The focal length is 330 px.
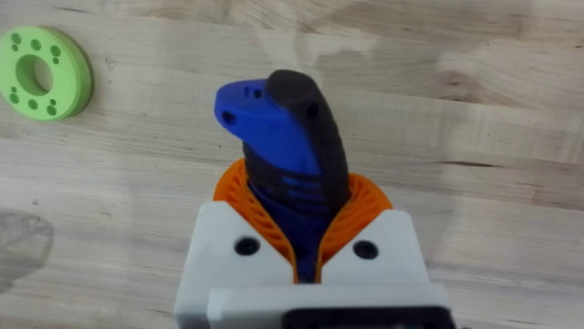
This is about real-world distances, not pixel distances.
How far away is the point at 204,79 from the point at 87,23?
12.4 cm

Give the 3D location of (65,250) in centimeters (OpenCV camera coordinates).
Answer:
(-27.1, 10.7, 39.1)

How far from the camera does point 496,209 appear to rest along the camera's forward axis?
1.059 ft

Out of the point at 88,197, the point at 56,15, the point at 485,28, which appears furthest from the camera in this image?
the point at 88,197

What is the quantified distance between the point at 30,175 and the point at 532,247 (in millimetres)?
534

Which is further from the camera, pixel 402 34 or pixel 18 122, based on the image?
pixel 18 122

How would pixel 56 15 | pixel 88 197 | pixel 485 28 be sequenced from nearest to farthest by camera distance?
pixel 485 28 → pixel 56 15 → pixel 88 197

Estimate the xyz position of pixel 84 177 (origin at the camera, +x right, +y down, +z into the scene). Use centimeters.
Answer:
(-23.0, 2.0, 36.3)

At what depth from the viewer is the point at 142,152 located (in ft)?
1.139

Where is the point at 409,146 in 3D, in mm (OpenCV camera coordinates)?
(107, -12, 316)

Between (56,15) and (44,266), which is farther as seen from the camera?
(44,266)

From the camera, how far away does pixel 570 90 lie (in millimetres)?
286

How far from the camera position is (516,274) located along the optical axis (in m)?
0.339

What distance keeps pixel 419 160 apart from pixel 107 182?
32.6 centimetres

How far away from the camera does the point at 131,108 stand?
33.6 cm

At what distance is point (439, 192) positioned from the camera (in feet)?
1.066

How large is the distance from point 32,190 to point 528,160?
51.6 centimetres

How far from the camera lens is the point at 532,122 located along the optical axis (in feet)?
0.976

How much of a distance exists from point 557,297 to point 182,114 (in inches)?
16.63

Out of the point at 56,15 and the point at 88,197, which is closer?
the point at 56,15

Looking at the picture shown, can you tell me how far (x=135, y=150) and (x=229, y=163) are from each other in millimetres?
102

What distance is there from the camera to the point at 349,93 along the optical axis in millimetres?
308

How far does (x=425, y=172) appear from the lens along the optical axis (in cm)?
32.1
